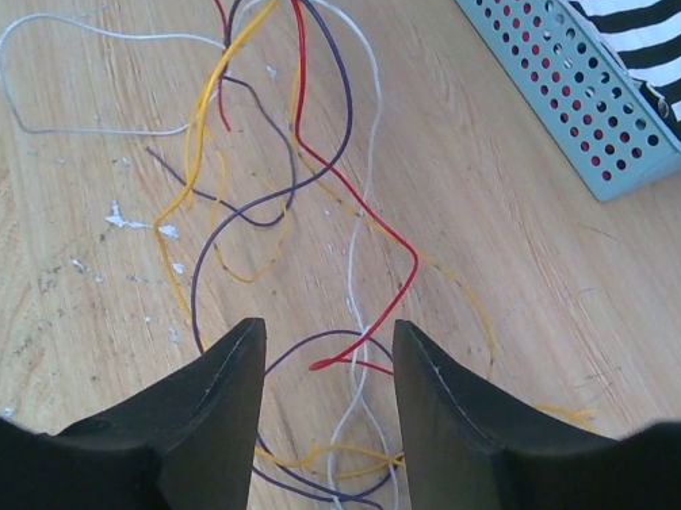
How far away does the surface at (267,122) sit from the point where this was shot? 36.5 cm or so.
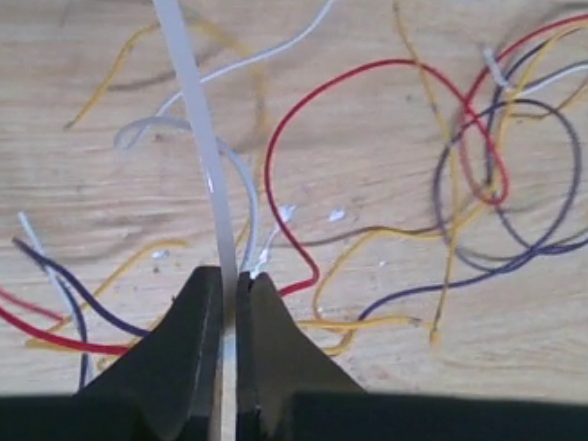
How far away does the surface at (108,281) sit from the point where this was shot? 25.6 cm or so.
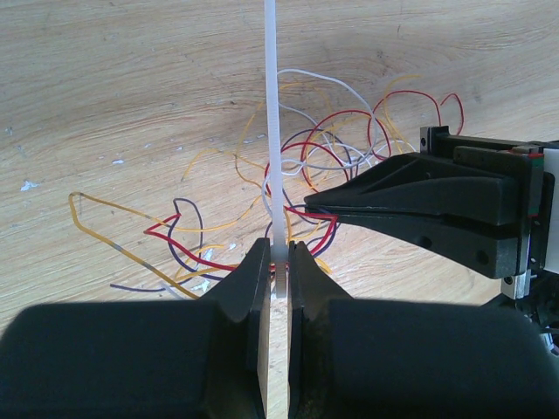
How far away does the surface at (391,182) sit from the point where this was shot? 22.3 cm or so.
